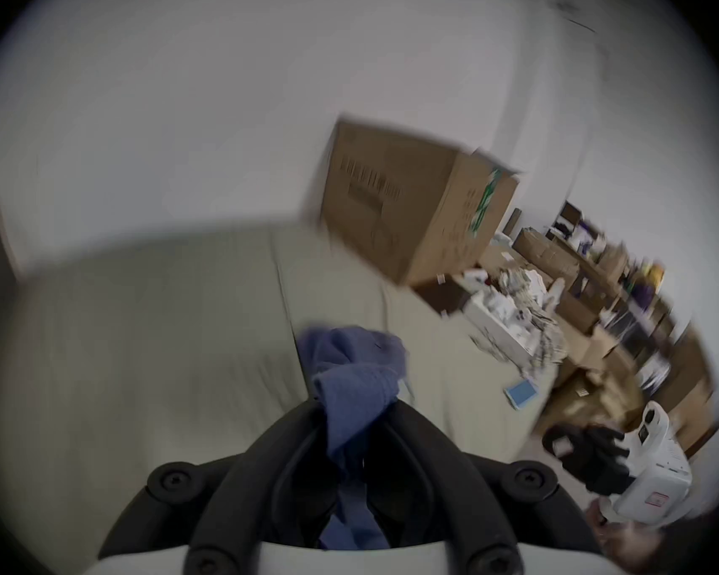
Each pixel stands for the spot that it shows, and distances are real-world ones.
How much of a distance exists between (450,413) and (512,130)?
93.22 inches

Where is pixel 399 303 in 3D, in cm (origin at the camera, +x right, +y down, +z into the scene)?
(12.2, 5.0, 72.4)

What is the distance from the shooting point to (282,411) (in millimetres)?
376

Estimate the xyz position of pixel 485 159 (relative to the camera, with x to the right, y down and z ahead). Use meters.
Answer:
(0.398, -0.398, 0.616)

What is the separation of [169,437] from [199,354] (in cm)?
18.3

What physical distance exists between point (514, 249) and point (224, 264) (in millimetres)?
1639

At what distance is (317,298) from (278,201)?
565 mm

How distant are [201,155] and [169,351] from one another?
0.675 m

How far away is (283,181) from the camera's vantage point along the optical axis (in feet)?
2.996

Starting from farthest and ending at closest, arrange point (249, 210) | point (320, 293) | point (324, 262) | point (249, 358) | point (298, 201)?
point (298, 201) → point (249, 210) → point (324, 262) → point (320, 293) → point (249, 358)

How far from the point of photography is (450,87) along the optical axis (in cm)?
104.0

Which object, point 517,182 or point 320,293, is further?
point 517,182

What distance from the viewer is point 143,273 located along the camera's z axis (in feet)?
1.700

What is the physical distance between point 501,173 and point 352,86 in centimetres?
70.6

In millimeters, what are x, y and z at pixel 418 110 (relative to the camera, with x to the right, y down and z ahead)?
(332, -961, 1050)

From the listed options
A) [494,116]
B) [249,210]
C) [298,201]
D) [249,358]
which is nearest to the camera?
[249,358]

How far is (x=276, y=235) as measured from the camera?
86.7cm

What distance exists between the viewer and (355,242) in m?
0.920

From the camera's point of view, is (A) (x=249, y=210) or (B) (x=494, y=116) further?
(B) (x=494, y=116)

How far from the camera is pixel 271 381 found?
1.368 feet

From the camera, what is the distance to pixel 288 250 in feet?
2.624

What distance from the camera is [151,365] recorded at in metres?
0.340

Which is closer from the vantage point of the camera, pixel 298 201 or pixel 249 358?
pixel 249 358
